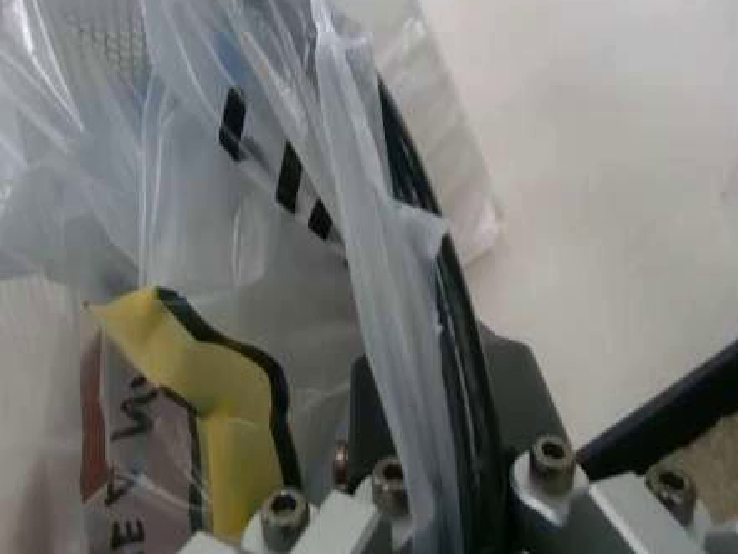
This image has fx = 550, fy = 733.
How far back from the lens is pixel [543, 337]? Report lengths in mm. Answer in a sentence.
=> It's 444 millimetres away.
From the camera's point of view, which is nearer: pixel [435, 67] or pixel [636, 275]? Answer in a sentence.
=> Pixel [435, 67] sits closer.
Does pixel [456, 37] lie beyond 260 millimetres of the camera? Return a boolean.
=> True
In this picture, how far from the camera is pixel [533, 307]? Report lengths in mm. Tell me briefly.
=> Estimated at 436 millimetres.
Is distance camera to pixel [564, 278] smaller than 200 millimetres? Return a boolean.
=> False
